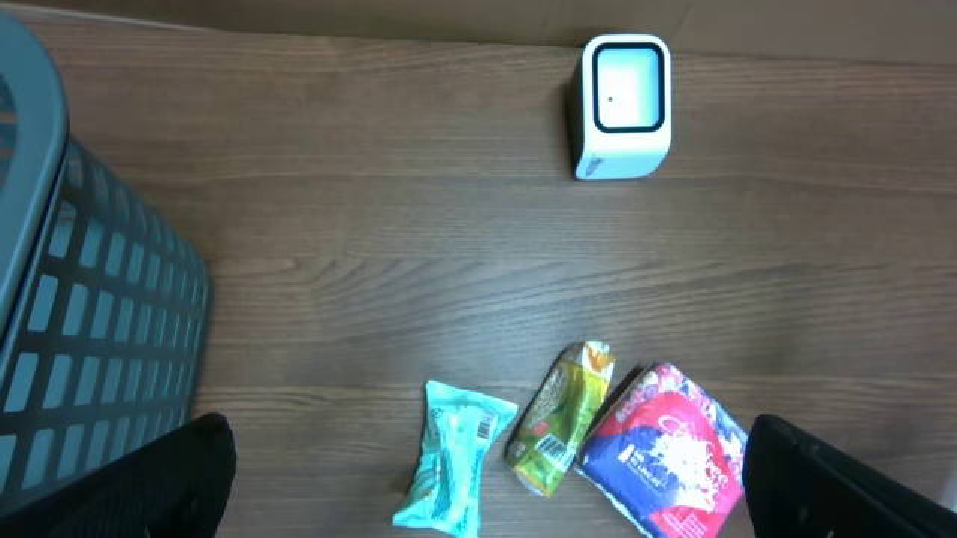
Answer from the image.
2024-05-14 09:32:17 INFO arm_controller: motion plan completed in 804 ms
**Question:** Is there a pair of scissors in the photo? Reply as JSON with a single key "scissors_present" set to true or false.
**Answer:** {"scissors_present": false}

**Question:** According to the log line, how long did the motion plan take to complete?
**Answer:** The motion plan took 804 ms to complete.

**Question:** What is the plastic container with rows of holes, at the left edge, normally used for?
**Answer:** Holding or carrying items

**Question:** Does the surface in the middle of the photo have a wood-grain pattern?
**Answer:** Yes, it does.

**Question:** How far is the slatted basket at x=90, y=299 displaced sideways from the gripper fingers? Use meters.
**Answer:** 0.214 metres left

